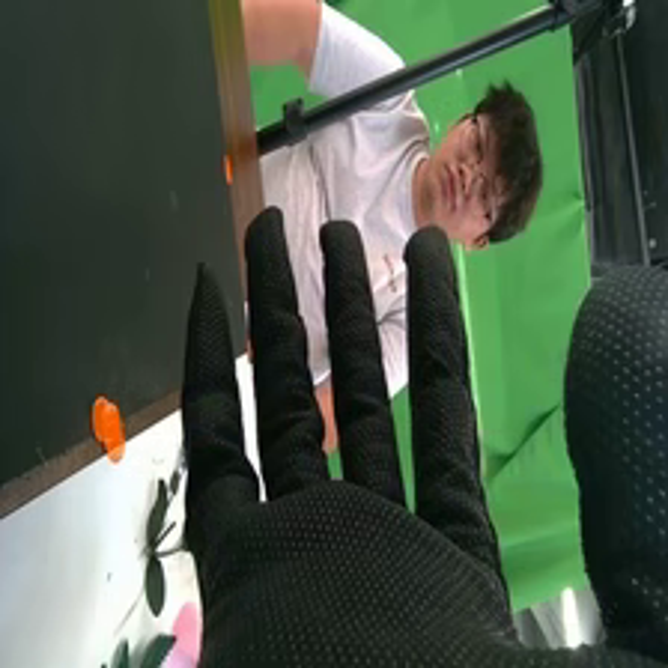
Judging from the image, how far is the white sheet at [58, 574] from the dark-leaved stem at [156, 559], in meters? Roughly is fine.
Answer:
It comes to 0.06 meters.
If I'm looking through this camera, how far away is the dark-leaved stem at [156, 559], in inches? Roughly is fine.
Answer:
That's 8 inches.
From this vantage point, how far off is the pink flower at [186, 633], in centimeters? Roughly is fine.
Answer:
About 21 centimeters.
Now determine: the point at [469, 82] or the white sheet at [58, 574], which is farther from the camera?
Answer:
Looks like the point at [469, 82].
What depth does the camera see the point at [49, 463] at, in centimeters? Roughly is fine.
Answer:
It's 14 centimeters away.
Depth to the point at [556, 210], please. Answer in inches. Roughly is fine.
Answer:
Estimated at 47 inches.
